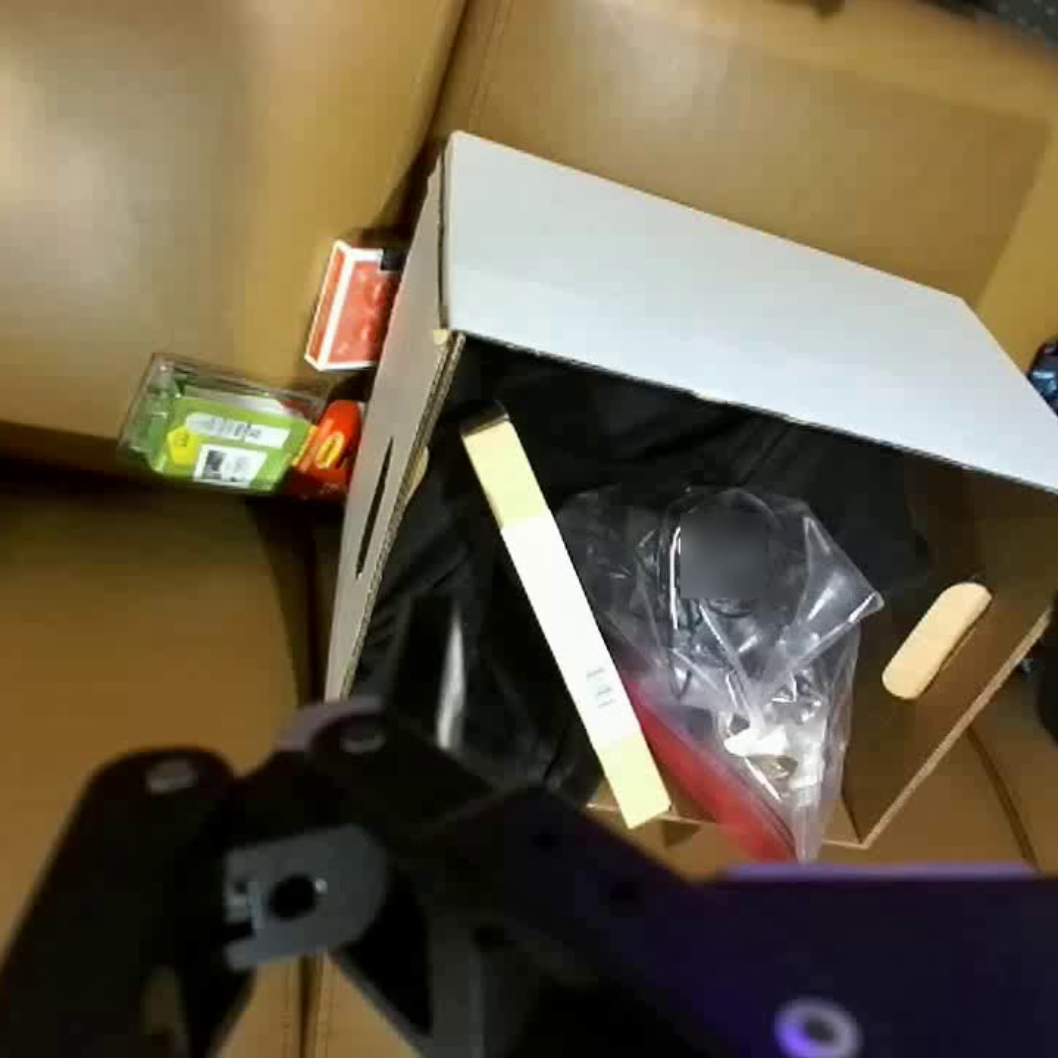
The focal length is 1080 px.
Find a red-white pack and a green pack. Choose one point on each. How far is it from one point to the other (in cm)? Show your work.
Red-white pack: at (348, 307), depth ≈ 74.1 cm
Green pack: at (228, 432), depth ≈ 75.5 cm
Offset in the image plane ≈ 12.2 cm
Depth offset = 75.5 - 74.1 = 1.4 cm
Total distance = √(offset in the image plane² + depth offset²) = √(12.2² + 1.4²) = 12.3 cm
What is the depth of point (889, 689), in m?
0.74
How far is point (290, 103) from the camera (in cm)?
66.1
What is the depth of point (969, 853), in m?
0.86
